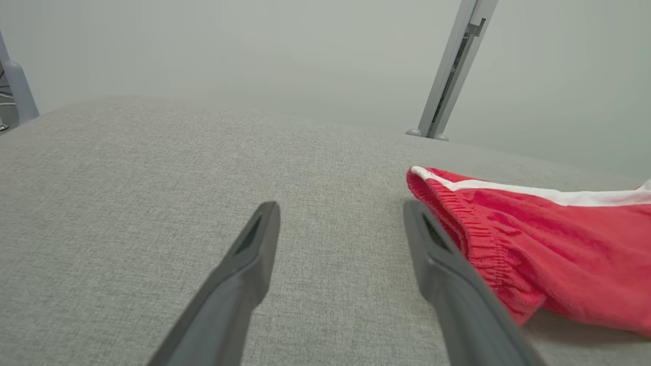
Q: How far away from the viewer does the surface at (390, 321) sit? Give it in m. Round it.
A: 0.18
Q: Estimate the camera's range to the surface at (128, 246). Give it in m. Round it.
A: 0.20
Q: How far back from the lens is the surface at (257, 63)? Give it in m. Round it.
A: 0.72
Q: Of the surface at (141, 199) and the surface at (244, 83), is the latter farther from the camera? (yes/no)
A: yes
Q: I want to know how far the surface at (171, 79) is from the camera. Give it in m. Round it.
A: 0.76
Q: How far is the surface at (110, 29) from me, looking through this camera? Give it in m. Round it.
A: 0.70
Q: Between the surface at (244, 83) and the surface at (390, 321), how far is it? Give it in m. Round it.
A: 0.69
